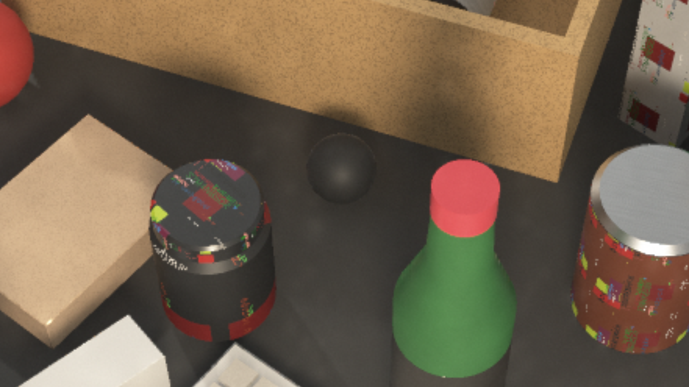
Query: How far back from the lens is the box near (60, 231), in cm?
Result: 91.5 centimeters
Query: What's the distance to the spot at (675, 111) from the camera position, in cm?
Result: 95.1 centimeters
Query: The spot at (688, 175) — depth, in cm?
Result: 83.2 centimeters
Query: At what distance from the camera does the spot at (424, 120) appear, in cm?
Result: 96.6 centimeters
